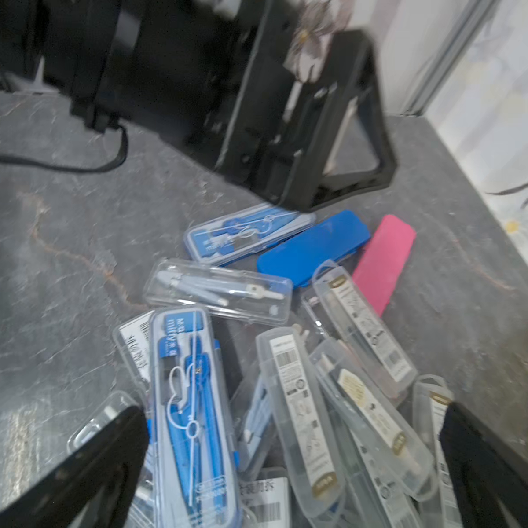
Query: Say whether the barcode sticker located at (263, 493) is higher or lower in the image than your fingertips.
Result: Lower.
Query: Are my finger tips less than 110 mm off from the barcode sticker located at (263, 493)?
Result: No.
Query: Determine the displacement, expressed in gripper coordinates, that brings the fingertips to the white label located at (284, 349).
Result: Left 5 mm, then down 99 mm, then forward 140 mm.
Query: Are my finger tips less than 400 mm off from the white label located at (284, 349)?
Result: Yes.
